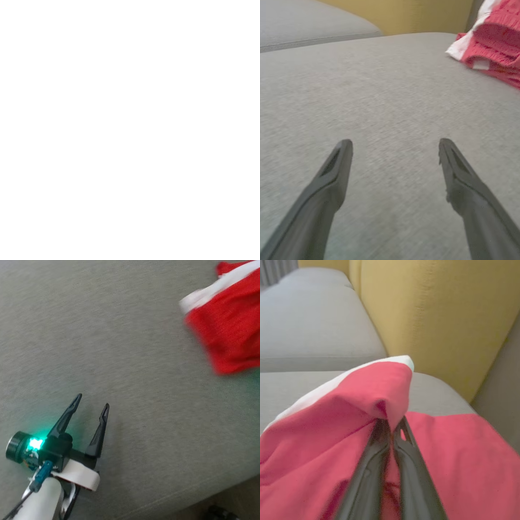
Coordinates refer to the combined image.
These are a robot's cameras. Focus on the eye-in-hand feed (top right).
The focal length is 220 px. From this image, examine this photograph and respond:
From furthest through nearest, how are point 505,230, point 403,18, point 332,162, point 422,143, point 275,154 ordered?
1. point 403,18
2. point 422,143
3. point 275,154
4. point 332,162
5. point 505,230

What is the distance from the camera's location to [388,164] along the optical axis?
0.446 feet

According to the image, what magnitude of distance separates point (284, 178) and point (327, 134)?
4.1cm

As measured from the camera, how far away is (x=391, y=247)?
9.9 centimetres

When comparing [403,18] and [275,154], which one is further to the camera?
[403,18]

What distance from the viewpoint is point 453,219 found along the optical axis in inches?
4.53

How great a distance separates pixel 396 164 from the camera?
136 millimetres

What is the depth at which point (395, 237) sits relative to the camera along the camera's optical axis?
0.103 metres

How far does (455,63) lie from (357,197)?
249mm

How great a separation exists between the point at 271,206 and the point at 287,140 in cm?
4.7

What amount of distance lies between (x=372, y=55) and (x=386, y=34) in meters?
0.456

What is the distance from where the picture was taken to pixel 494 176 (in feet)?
0.469

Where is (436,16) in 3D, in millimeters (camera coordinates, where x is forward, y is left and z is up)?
(644, -137, 339)

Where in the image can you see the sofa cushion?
[376,92]

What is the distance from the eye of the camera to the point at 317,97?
18.5 cm

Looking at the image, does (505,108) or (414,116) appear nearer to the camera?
(414,116)

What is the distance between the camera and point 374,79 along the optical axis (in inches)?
8.86

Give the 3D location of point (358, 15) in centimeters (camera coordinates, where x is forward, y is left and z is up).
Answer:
(75.8, 11.0, 40.1)
